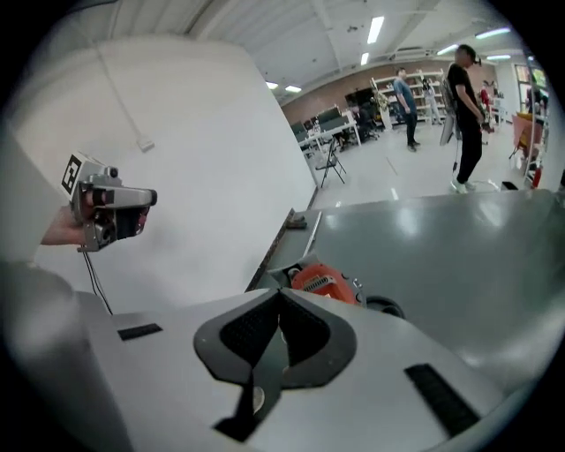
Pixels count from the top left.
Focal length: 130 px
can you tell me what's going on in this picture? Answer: it's a fisheye view from a gripper over a grey table with a red and dark object on it, a hand holding a device on the left, and people standing in a bright workspace behind.
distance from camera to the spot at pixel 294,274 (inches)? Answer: 24.8 inches.
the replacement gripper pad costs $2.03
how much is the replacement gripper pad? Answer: it costs $2.03.
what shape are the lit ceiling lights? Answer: they're long, thin rectangles.
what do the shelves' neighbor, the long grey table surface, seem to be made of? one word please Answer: metal
